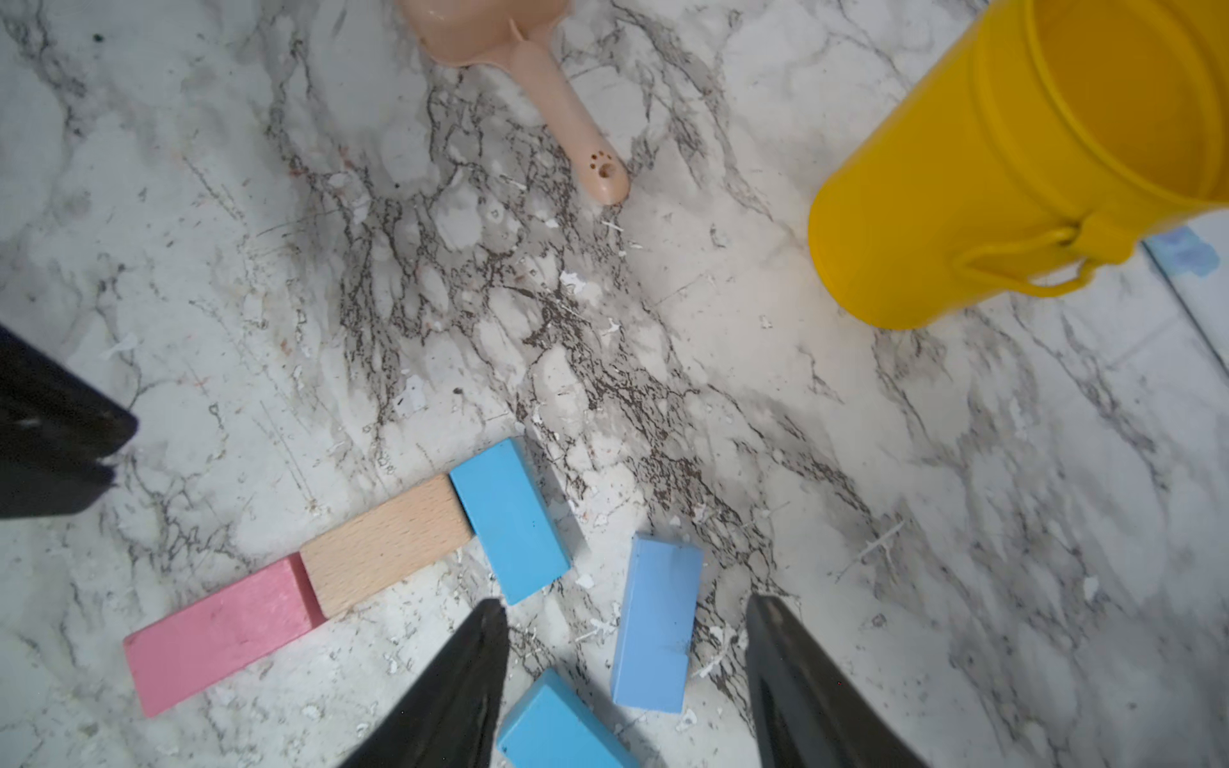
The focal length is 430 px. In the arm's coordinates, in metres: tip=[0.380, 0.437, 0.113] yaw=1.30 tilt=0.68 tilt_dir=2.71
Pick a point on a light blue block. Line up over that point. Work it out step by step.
Light blue block: pixel (552, 734)
Where the gripper would land: (590, 550)
Error right in the picture ≈ -0.014 m
Error up in the picture ≈ -0.063 m
Picture right, in the arm's axes = (cos(yaw), sin(yaw)) = (cos(1.30), sin(1.30)) = (0.267, 0.964)
Picture up, in the arm's axes = (-sin(yaw), cos(yaw)) = (-0.964, 0.267)
Move = error right × picture right + error up × picture up = -0.014 × (0.267, 0.964) + (-0.063) × (-0.964, 0.267) = (0.057, -0.030) m
Target = tip + move = (0.380, 0.437) + (0.057, -0.030) = (0.437, 0.407) m
Length of the move = √(0.057² + (-0.030)²) = 0.064 m
Lined up before moving (within 0.02 m)? 0.064 ≥ 0.02, so no
